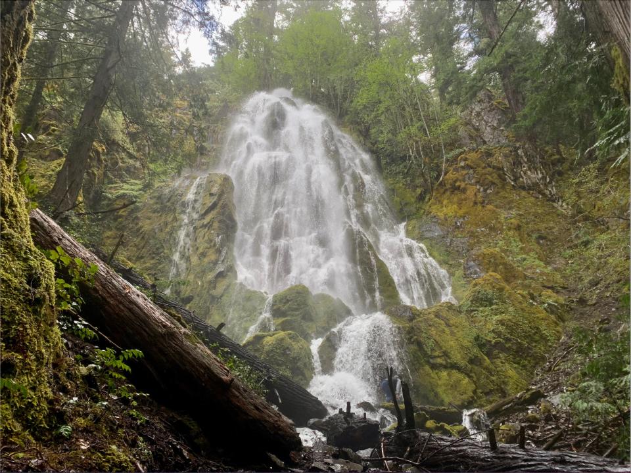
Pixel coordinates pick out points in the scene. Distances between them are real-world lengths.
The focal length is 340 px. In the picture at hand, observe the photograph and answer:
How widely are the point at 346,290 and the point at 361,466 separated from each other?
9.95m

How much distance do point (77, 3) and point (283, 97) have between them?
2020cm

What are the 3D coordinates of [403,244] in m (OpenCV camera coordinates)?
(4.13, 0.35, 15.86)

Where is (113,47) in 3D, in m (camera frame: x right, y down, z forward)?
(-4.19, -3.92, 7.04)

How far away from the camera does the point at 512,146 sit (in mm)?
15820

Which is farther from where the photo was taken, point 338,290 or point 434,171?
point 434,171

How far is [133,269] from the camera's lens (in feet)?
23.8

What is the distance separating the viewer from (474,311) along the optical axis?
940cm

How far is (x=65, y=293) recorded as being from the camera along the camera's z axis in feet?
8.63

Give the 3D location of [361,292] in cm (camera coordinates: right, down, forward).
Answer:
(191, 232, 1398)

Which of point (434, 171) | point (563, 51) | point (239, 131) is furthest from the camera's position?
point (239, 131)

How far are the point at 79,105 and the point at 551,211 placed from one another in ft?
53.7

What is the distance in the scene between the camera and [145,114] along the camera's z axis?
27.1ft

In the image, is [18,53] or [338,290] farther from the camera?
[338,290]

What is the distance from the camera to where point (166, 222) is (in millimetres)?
15164

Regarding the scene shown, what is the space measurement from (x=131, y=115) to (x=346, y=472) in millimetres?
8343

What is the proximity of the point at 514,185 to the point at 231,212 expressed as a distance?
12798 mm

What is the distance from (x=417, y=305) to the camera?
13219mm

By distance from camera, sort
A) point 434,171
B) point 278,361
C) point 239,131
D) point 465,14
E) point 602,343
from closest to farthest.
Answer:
point 602,343 < point 278,361 < point 465,14 < point 434,171 < point 239,131

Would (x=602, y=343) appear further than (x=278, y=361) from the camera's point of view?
No

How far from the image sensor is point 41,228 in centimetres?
310

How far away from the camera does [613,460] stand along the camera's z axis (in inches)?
115

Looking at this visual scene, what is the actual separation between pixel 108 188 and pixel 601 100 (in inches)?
616
